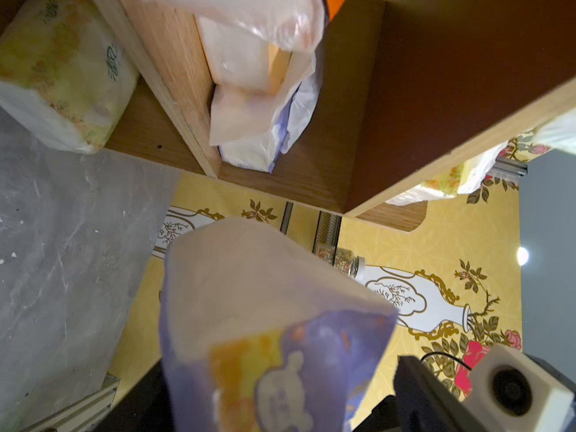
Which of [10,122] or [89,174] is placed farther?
[89,174]

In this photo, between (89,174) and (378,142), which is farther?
(89,174)

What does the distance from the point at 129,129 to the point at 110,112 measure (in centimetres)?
5.8

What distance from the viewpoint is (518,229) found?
85.8 centimetres

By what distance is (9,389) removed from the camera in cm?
33.2

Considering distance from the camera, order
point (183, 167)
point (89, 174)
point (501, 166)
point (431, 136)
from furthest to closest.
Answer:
1. point (501, 166)
2. point (89, 174)
3. point (183, 167)
4. point (431, 136)

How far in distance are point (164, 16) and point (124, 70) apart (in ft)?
0.52

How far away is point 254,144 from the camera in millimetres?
242

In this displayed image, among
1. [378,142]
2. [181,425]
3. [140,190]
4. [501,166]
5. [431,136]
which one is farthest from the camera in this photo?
[501,166]

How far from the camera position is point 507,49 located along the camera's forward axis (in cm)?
11.3

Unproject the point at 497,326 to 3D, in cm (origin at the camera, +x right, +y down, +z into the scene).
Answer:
(53.9, 26.6, 77.4)

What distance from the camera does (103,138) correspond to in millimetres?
260

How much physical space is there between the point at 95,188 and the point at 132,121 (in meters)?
0.14

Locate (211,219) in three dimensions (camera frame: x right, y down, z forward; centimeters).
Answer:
(-19.5, 0.7, 75.6)

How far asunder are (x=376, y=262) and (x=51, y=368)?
0.67m

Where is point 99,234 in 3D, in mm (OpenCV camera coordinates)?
(-275, 24, 427)

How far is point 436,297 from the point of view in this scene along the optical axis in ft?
2.54

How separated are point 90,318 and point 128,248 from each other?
0.395 feet

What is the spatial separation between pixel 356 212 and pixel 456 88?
0.502 ft

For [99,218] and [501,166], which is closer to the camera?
[99,218]

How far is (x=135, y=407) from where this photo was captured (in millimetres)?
72

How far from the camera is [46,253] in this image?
0.33 meters

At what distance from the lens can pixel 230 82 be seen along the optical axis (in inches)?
7.91
